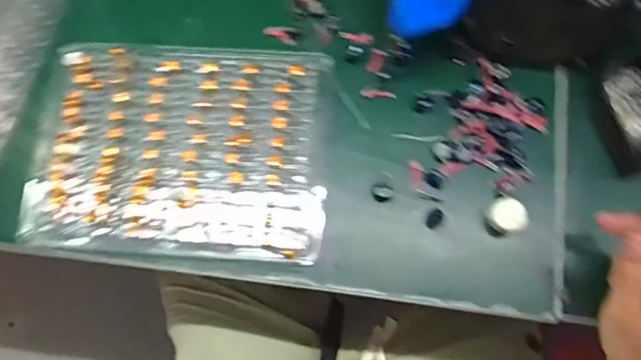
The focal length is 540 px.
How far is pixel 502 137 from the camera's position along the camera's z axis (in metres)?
0.48

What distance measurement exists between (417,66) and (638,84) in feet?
0.65

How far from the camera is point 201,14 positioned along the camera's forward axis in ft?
1.87

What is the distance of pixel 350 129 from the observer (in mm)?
495

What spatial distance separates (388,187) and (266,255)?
0.404ft

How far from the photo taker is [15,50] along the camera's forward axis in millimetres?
509

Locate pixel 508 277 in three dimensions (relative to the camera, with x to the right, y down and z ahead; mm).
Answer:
(161, 84, 462)

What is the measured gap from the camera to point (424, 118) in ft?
1.63

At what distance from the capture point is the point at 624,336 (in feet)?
1.28

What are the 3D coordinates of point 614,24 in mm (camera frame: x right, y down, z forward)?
(244, -129, 448)

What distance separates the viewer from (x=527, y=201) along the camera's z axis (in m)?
0.47

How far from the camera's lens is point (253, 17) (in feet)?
1.85

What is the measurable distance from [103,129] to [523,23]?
390 mm

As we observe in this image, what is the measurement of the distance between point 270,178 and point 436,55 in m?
0.20

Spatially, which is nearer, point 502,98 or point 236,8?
point 502,98

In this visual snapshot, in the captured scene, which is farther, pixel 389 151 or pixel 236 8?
pixel 236 8

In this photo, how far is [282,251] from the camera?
467 millimetres

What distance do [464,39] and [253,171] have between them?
22.9 cm

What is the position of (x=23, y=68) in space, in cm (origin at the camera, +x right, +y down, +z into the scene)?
(-28.7, -10.8, 52.1)

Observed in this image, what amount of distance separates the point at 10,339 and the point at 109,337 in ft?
0.71

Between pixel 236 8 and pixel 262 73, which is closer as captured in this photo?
pixel 262 73
